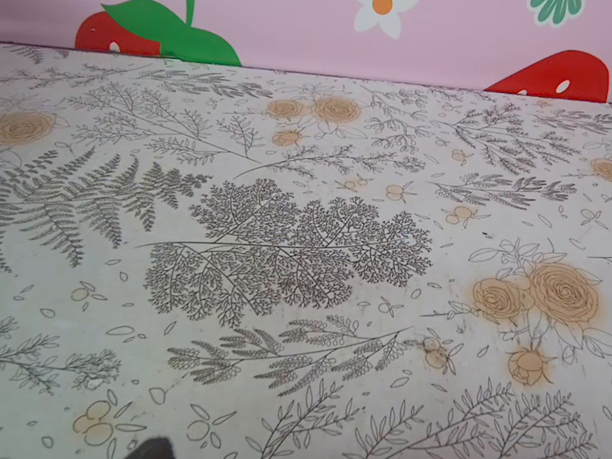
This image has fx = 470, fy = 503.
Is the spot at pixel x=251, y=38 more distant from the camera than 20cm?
yes
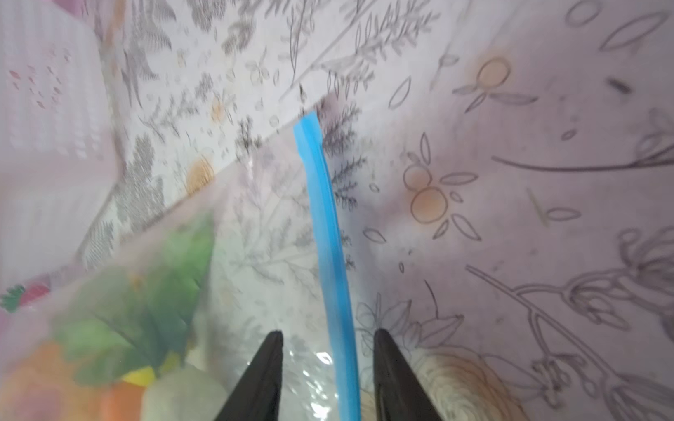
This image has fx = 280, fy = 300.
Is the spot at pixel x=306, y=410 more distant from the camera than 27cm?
no
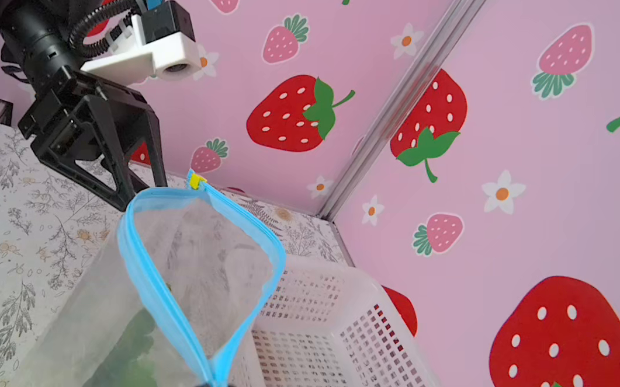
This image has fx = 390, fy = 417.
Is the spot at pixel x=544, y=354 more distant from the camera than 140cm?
no
